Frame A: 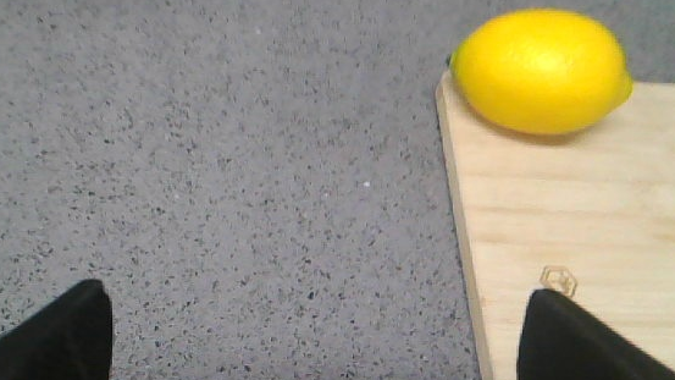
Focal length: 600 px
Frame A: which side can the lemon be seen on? right
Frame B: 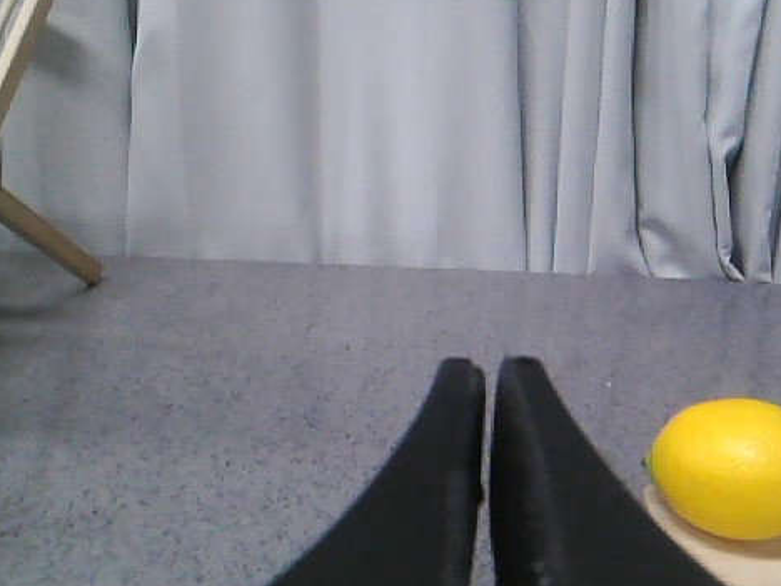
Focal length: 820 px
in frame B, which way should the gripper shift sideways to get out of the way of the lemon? left
